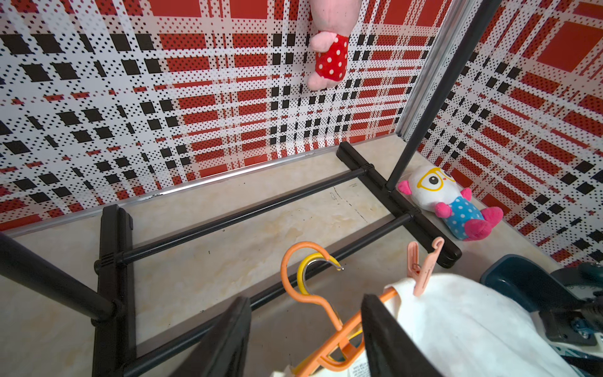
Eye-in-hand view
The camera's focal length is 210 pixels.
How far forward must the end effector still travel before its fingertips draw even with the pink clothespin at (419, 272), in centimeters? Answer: Approx. 11.4 centimeters
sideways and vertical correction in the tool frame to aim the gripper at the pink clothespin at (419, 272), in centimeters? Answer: 13.3 centimeters to the right and 10.6 centimeters down
